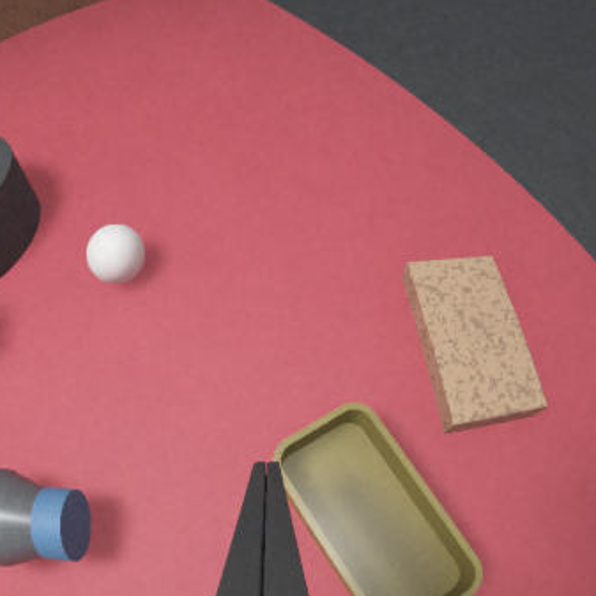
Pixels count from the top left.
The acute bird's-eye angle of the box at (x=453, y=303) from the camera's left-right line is 82 degrees.
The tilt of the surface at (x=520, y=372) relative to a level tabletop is 0 degrees.
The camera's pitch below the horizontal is 57 degrees.
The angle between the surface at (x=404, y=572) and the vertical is 90 degrees.
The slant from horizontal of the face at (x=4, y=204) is 90 degrees.
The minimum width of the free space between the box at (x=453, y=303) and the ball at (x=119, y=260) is 13.5 centimetres.
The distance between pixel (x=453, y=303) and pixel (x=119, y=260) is 16.5 centimetres.
